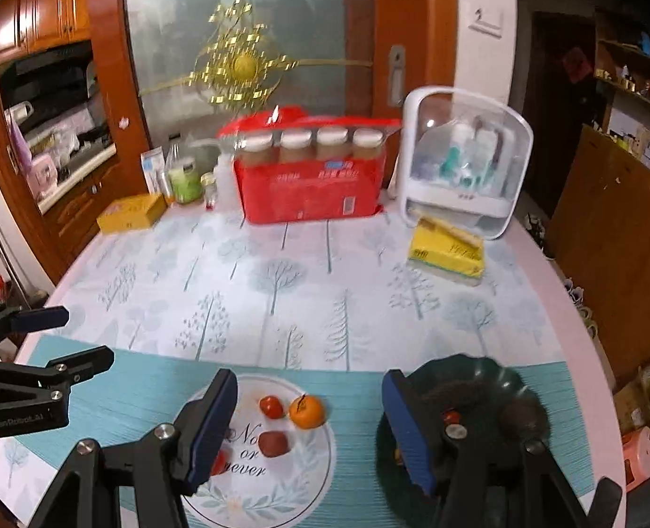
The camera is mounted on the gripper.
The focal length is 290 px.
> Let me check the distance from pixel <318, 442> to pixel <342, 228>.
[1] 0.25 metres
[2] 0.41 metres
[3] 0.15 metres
[2]
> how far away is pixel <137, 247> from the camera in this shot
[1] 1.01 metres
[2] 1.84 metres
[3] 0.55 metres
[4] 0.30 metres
[3]
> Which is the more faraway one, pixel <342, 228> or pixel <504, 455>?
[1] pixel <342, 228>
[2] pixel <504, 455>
[1]
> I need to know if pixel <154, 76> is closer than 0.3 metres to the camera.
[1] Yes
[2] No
[2]
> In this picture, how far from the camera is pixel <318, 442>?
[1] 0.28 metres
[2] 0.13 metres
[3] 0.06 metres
[1]
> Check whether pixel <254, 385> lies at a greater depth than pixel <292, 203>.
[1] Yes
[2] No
[2]
